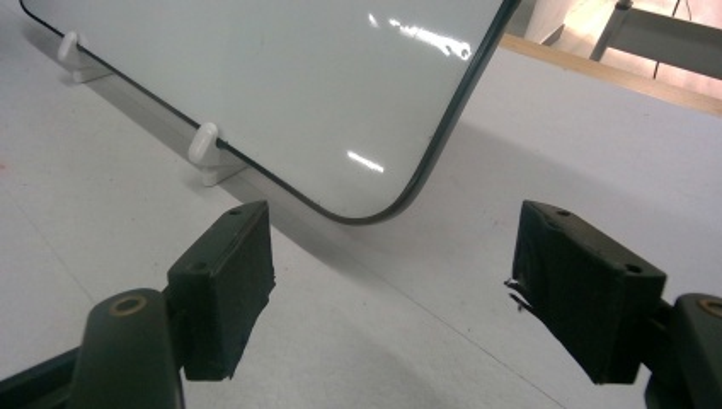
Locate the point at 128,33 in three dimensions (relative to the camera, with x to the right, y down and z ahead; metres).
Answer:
(-0.150, -0.111, 0.238)

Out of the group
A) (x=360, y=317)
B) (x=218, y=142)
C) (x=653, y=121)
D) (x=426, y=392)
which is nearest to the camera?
(x=426, y=392)

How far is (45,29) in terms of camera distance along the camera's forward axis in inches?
13.52

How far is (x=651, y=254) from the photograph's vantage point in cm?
19.8

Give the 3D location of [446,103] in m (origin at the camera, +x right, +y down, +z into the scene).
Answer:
(0.034, -0.039, 0.144)

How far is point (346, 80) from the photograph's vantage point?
0.164m

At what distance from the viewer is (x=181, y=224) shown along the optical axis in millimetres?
192

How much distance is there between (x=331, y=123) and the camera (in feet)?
0.548

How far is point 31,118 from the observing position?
24.8cm

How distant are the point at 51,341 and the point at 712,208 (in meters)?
0.351

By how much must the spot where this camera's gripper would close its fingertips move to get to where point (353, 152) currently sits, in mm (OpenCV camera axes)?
(-12, -29, 49)

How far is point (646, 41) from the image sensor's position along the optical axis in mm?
1369

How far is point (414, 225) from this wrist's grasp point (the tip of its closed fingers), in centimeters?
9.2

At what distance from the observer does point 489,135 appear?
26.5cm

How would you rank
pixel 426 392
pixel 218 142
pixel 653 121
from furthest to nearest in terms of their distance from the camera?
1. pixel 653 121
2. pixel 218 142
3. pixel 426 392

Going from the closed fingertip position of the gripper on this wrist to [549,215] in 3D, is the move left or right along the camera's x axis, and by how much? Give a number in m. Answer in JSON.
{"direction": "right", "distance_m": 0.037}

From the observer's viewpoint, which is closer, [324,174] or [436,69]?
[436,69]

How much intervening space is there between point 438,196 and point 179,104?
0.525 ft

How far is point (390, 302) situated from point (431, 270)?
28 mm

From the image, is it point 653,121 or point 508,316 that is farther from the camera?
point 653,121

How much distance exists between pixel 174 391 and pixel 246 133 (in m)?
0.157

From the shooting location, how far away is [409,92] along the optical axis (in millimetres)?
151

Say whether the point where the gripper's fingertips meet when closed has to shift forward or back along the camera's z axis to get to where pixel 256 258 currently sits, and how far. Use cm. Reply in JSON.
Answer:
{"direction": "back", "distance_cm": 2.4}

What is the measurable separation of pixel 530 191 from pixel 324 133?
13.6 cm

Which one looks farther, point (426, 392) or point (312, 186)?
point (312, 186)

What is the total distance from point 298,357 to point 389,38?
0.448 feet

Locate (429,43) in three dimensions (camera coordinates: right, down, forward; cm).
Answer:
(2.8, -6.4, 14.8)
